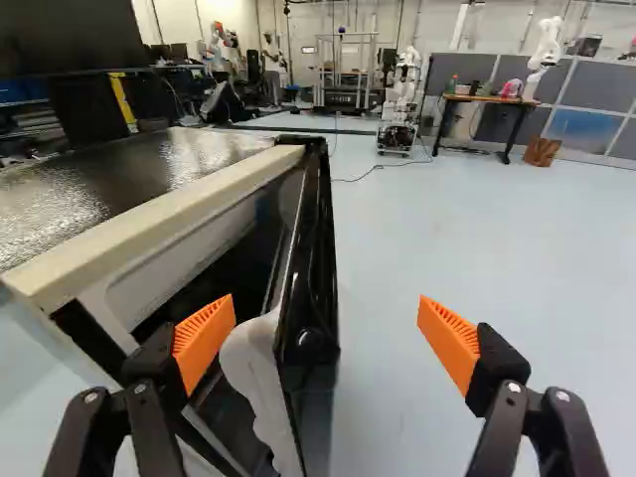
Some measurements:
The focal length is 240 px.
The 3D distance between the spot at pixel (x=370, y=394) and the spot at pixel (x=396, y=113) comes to 322cm.
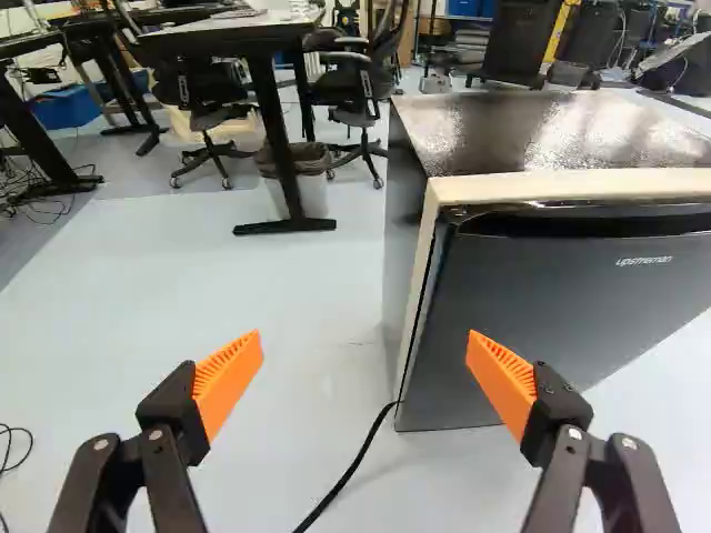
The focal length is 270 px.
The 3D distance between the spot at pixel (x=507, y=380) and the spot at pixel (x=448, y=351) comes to 31cm.
